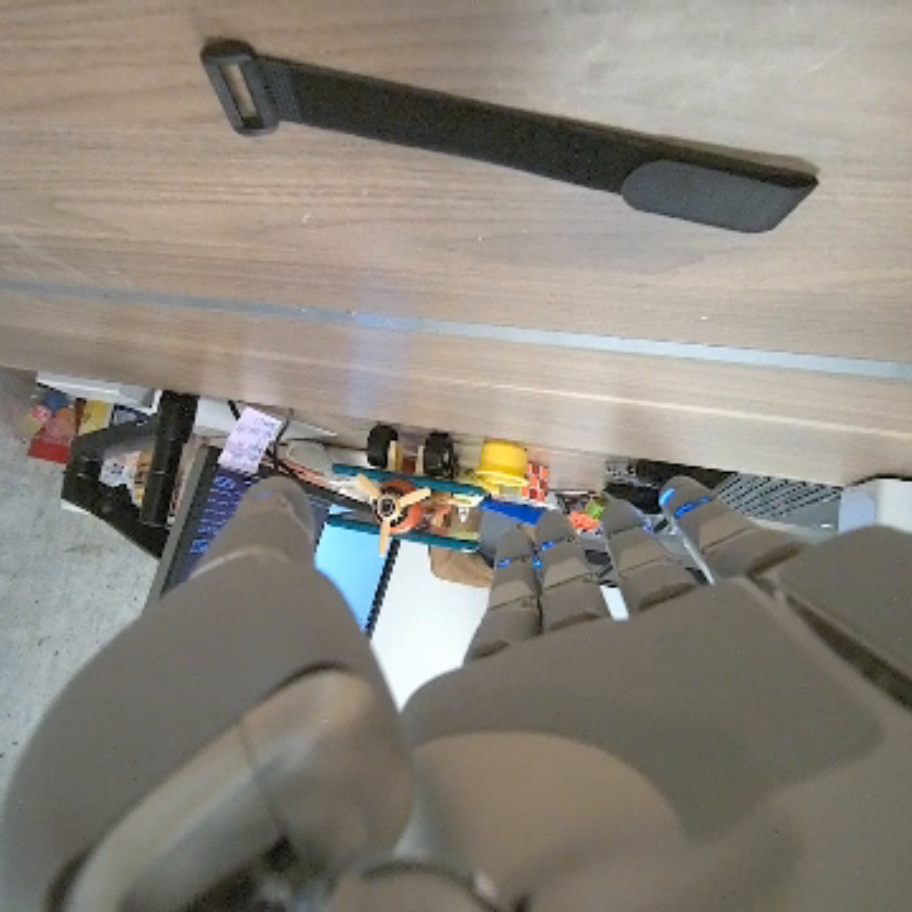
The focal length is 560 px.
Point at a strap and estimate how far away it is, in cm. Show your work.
Location: (502, 135)
Edges: (212, 81), (794, 208)
Size in the image = √((794 − 212)² + (208 − 81)²) = 596 px
Physical size ≈ 20.0 cm
Depth = focal length × physical size / size in the image = 560 × 20.0 / 596 = 18.8 cm
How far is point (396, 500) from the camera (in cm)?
80.8
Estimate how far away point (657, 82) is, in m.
0.161
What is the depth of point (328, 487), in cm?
100.9
